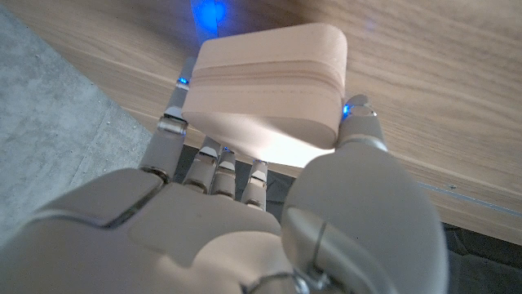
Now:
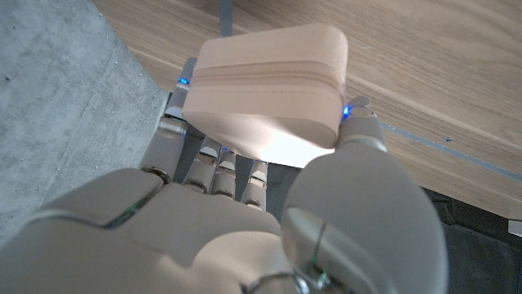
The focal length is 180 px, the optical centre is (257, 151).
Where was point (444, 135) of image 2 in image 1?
[447, 184]
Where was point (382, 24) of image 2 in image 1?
[375, 104]
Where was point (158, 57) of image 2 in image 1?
[151, 114]
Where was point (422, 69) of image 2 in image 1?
[420, 136]
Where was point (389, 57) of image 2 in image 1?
[384, 127]
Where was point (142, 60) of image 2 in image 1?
[135, 115]
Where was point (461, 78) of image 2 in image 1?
[460, 145]
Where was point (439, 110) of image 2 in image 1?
[440, 166]
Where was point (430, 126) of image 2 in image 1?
[432, 177]
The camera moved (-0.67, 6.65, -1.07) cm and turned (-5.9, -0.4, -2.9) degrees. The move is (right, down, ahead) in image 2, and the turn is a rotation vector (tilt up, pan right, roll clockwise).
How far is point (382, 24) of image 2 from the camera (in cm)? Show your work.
Same point in image 1: (375, 104)
Lens distortion: small, but non-square pixels can throw off triangulation
Depth by eye ≈ 19.1 cm
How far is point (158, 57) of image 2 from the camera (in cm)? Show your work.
Same point in image 1: (151, 114)
Lens distortion: small, but non-square pixels can throw off triangulation
Depth by eye ≈ 41.0 cm
